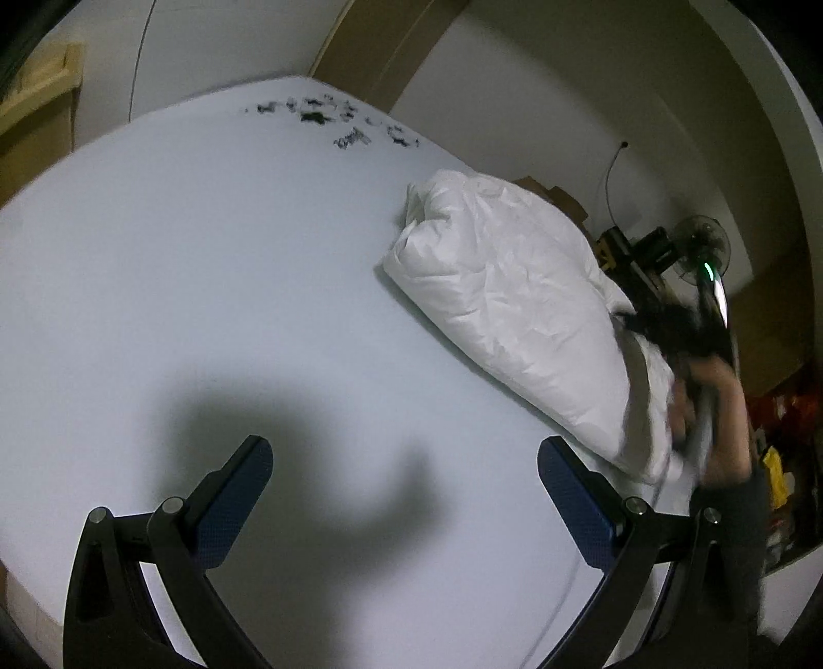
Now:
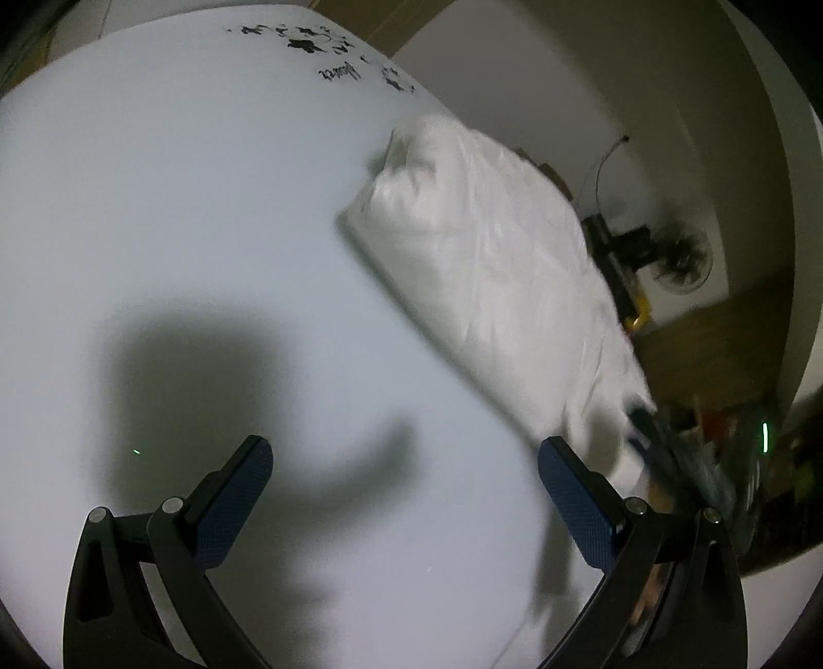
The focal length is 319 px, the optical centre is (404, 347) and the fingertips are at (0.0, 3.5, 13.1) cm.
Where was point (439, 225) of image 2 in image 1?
[458, 265]
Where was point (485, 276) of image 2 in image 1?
[500, 302]
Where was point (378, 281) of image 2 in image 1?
[418, 317]
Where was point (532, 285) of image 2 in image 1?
[546, 304]
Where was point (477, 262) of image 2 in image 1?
[490, 291]
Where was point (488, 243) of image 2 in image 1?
[498, 274]
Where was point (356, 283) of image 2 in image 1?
[400, 318]
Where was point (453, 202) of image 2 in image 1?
[466, 244]
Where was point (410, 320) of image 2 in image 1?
[447, 346]
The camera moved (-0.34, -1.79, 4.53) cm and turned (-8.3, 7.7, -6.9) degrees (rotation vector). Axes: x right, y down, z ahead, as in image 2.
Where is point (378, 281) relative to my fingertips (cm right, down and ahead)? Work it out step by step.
In image 1: (418, 317)
Lens distortion: too large to triangulate
Estimated depth ≈ 20.2 cm
Right of the camera = (x - centre x) * depth / focal length = (378 - 404) * 20.2 / 319 = -1.6 cm
Down from the camera = (y - centre y) * depth / focal length = (281 - 347) * 20.2 / 319 = -4.2 cm
Offset = (right, down, depth) - fingertips = (-1.6, -4.2, 20.2) - (0.0, 3.5, 13.1) = (-1.6, -7.7, 7.1) cm
Would the fingertips close on that exact spot? no
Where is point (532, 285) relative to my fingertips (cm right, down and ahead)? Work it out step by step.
In image 1: (546, 304)
Lens distortion: too large to triangulate
Estimated depth ≈ 26.2 cm
Right of the camera ≈ 11.2 cm
Down from the camera ≈ -5.4 cm
Offset = (right, down, depth) - fingertips = (11.2, -5.4, 26.2) - (0.0, 3.5, 13.1) = (11.2, -8.9, 13.1) cm
Would the fingertips close on that exact spot? no
